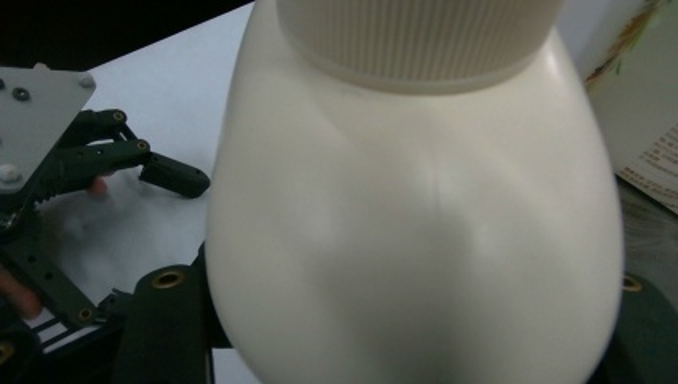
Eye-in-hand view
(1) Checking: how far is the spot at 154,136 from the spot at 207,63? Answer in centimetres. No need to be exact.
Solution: 9 cm
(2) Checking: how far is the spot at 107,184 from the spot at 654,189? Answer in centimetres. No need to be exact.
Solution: 32 cm
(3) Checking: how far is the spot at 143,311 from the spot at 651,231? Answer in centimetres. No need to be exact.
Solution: 20 cm
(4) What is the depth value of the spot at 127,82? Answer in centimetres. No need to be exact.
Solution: 31 cm
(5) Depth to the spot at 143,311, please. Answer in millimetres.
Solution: 67 mm
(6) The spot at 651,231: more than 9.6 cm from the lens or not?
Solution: Yes
